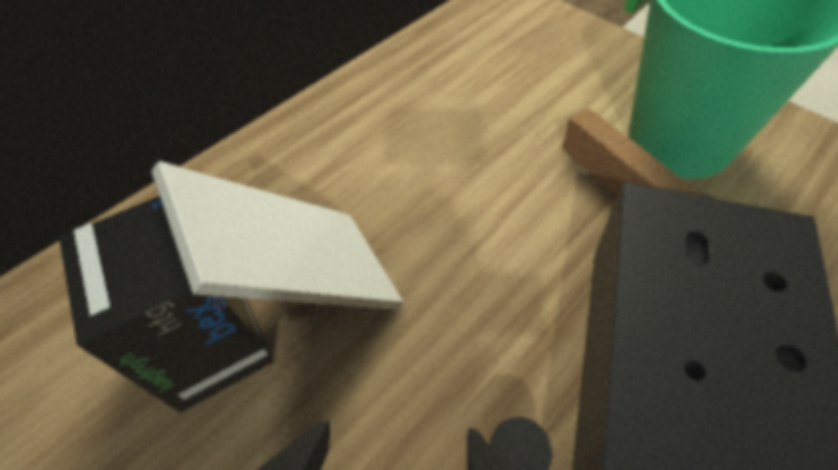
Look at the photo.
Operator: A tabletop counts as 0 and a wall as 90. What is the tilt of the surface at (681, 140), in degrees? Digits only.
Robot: 82
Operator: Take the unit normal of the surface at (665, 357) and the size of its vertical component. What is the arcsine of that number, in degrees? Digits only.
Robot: 90
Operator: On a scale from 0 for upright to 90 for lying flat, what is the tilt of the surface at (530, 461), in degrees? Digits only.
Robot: 90
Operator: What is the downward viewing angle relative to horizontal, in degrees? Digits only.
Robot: 56
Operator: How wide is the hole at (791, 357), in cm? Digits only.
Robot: 1.0
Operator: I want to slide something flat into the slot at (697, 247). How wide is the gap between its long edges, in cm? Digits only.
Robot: 0.9
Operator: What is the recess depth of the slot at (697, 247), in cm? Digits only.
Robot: 0.5
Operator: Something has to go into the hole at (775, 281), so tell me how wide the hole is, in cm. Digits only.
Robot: 0.8
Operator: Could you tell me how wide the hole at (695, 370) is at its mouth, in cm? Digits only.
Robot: 0.7
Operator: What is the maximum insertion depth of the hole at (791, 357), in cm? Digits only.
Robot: 0.5
